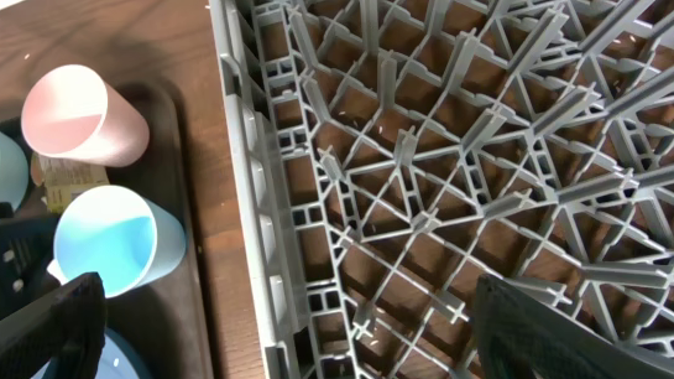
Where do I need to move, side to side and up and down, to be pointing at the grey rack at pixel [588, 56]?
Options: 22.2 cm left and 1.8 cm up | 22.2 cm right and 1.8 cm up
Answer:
22.2 cm right and 1.8 cm up
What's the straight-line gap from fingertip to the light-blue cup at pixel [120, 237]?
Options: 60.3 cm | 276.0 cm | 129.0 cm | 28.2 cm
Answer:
28.2 cm
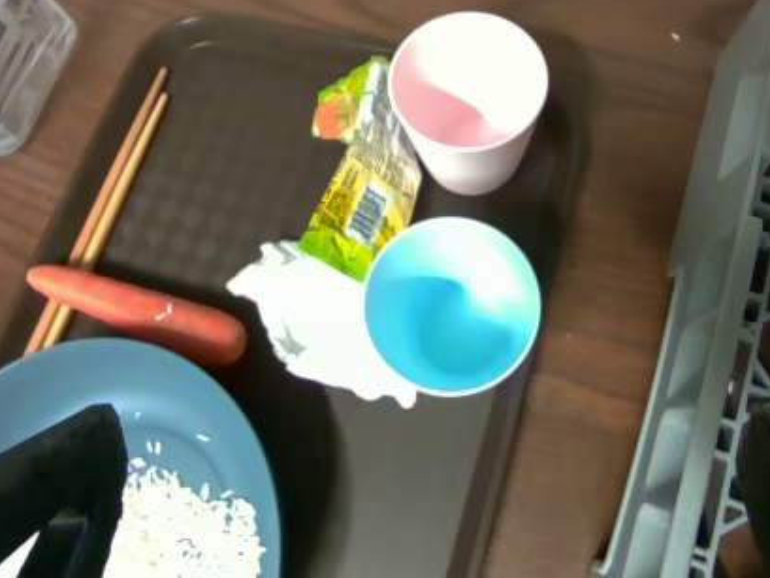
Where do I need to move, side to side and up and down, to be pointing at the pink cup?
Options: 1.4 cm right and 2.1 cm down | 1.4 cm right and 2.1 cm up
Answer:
1.4 cm right and 2.1 cm up
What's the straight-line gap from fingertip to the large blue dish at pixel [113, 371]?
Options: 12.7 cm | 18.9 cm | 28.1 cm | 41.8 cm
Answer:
28.1 cm
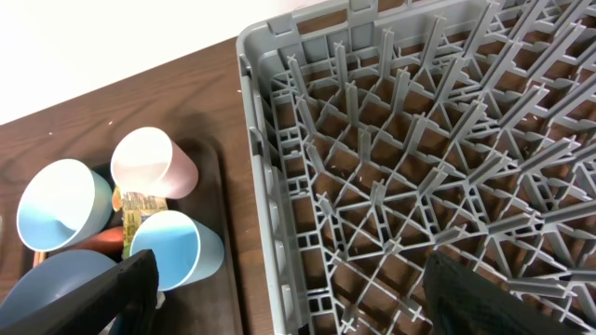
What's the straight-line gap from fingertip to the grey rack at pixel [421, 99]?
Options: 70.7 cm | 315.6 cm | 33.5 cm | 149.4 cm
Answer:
33.5 cm
